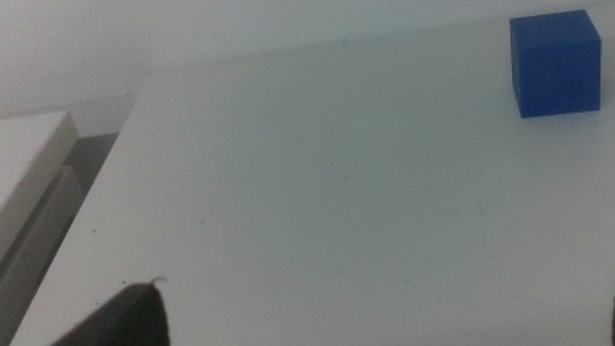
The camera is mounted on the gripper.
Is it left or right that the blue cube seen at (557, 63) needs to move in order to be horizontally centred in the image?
left
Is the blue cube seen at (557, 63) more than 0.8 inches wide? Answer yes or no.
yes
